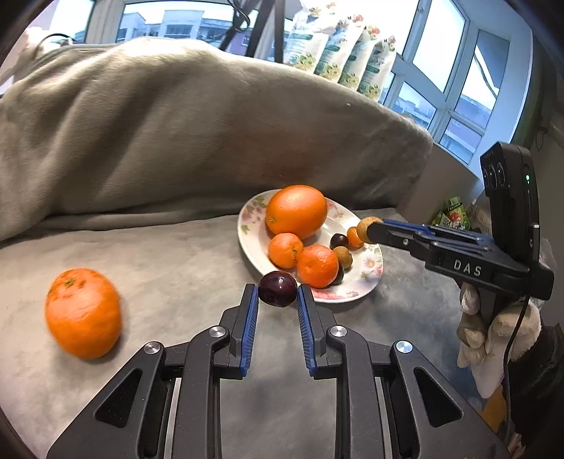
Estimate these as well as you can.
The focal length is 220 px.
**What's the grasp width for the dark purple round plum-like fruit @ 277,288?
1: 4.0 centimetres 2: 7.4 centimetres 3: 2.2 centimetres**
3

